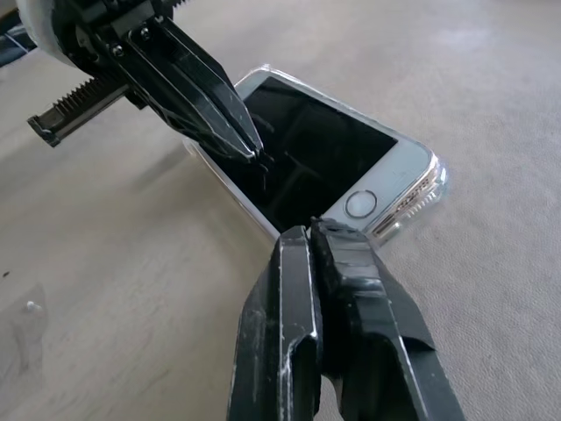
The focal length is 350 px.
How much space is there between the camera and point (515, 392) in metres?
0.078

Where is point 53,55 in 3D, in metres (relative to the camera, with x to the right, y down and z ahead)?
(-0.102, -0.070, 0.156)

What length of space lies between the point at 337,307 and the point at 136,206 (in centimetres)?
13.6

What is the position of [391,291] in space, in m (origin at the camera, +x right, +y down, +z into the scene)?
(0.022, 0.015, 0.065)

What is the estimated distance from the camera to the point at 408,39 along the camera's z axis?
17.3 centimetres

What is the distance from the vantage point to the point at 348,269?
0.225ft

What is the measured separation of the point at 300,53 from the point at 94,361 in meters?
0.185

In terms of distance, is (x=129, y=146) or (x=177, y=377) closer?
(x=177, y=377)

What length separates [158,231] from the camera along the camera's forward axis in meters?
0.155

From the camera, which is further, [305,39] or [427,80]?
[305,39]

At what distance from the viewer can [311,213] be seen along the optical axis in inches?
4.79

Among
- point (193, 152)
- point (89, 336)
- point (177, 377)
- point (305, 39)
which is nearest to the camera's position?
point (177, 377)

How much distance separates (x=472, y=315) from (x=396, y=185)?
4.3cm

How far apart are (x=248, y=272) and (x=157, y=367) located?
1.71 inches

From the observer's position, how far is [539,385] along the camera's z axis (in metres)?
0.077

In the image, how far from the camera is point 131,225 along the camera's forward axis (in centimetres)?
16.4

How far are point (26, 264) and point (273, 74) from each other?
15.8cm

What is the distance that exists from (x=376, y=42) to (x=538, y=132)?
97mm

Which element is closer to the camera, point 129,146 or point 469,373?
point 469,373

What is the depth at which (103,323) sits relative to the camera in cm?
13.5

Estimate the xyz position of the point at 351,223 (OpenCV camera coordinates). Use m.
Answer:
(0.024, 0.004, 0.112)

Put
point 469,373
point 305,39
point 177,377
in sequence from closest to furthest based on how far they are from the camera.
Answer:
point 469,373 < point 177,377 < point 305,39

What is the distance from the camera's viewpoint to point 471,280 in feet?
0.314
